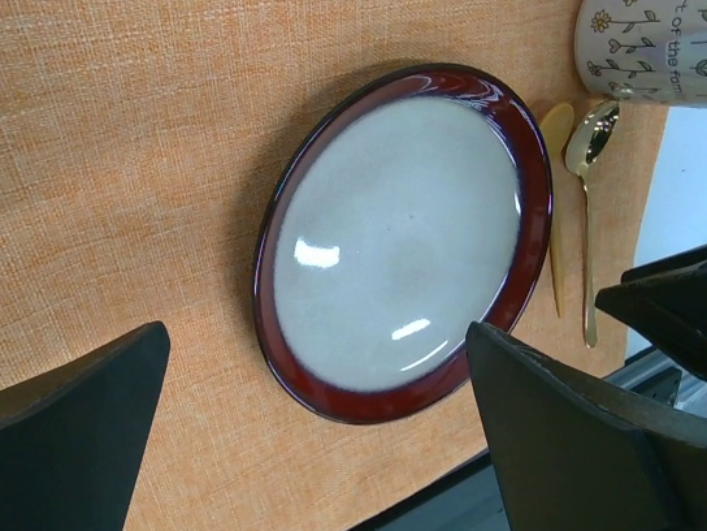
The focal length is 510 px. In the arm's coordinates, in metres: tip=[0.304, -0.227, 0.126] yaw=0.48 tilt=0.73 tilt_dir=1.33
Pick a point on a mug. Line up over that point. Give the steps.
Mug: pixel (653, 38)
Spot straight below the gripper: (203, 243)
Error right in the picture ≈ 0.231 m
Error up in the picture ≈ 0.092 m
Picture right, in the arm's axes = (cos(yaw), sin(yaw)) = (cos(0.48), sin(0.48)) = (0.887, 0.462)
Picture up, in the arm's axes = (-sin(yaw), cos(yaw)) = (-0.462, 0.887)
Move = error right * picture right + error up * picture up = 0.231 * (0.887, 0.462) + 0.092 * (-0.462, 0.887) = (0.162, 0.188) m
Target = tip + move = (0.304, -0.227) + (0.162, 0.188) = (0.466, -0.039) m
Distance to move = sqrt(0.162^2 + 0.188^2) = 0.248 m
Lined up to begin with (within 0.02 m)? 0.248 >= 0.02, so no
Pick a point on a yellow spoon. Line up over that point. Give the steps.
Yellow spoon: pixel (555, 126)
Spot straight below the gripper: (203, 243)
Error right in the picture ≈ 0.228 m
Error up in the picture ≈ 0.044 m
Picture right, in the arm's axes = (cos(yaw), sin(yaw)) = (cos(0.48), sin(0.48)) = (0.887, 0.462)
Picture up, in the arm's axes = (-sin(yaw), cos(yaw)) = (-0.462, 0.887)
Move = error right * picture right + error up * picture up = 0.228 * (0.887, 0.462) + 0.044 * (-0.462, 0.887) = (0.182, 0.144) m
Target = tip + move = (0.304, -0.227) + (0.182, 0.144) = (0.486, -0.083) m
Distance to move = sqrt(0.182^2 + 0.144^2) = 0.232 m
Lined up to begin with (within 0.02 m)? 0.232 >= 0.02, so no
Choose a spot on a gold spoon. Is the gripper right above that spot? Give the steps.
Gold spoon: pixel (593, 133)
Spot straight below the gripper: (203, 243)
Error right in the picture ≈ 0.260 m
Error up in the picture ≈ 0.038 m
Picture right, in the arm's axes = (cos(yaw), sin(yaw)) = (cos(0.48), sin(0.48)) = (0.887, 0.462)
Picture up, in the arm's axes = (-sin(yaw), cos(yaw)) = (-0.462, 0.887)
Move = error right * picture right + error up * picture up = 0.260 * (0.887, 0.462) + 0.038 * (-0.462, 0.887) = (0.213, 0.154) m
Target = tip + move = (0.304, -0.227) + (0.213, 0.154) = (0.517, -0.073) m
Distance to move = sqrt(0.213^2 + 0.154^2) = 0.263 m
Lined up (within 0.02 m)? 0.263 >= 0.02, so no
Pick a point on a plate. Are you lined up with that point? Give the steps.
Plate: pixel (408, 221)
Spot straight below the gripper: (203, 243)
Error right in the picture ≈ 0.111 m
Error up in the picture ≈ -0.001 m
Picture right, in the arm's axes = (cos(yaw), sin(yaw)) = (cos(0.48), sin(0.48)) = (0.887, 0.462)
Picture up, in the arm's axes = (-sin(yaw), cos(yaw)) = (-0.462, 0.887)
Move = error right * picture right + error up * picture up = 0.111 * (0.887, 0.462) + (-0.001) * (-0.462, 0.887) = (0.099, 0.050) m
Target = tip + move = (0.304, -0.227) + (0.099, 0.050) = (0.403, -0.177) m
Distance to move = sqrt(0.099^2 + 0.050^2) = 0.111 m
Lined up (within 0.02 m)? 0.111 >= 0.02, so no
